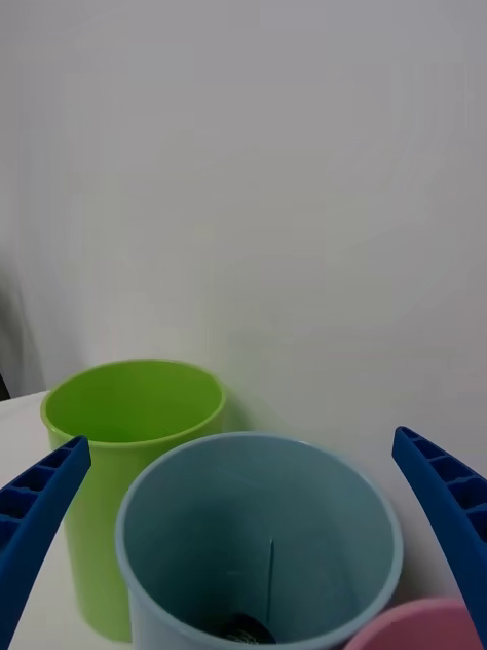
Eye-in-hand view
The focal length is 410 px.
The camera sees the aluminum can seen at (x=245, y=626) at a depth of 35 centimetres.
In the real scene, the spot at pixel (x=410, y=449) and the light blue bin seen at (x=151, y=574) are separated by 24 centimetres, point to point.
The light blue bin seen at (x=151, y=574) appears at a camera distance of 29 centimetres.
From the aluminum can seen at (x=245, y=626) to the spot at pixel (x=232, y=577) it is 5 centimetres.
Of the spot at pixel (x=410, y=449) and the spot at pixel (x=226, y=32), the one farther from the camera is the spot at pixel (x=226, y=32).
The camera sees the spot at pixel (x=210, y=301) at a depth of 43 centimetres.
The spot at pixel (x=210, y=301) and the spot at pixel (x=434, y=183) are 25 centimetres apart.
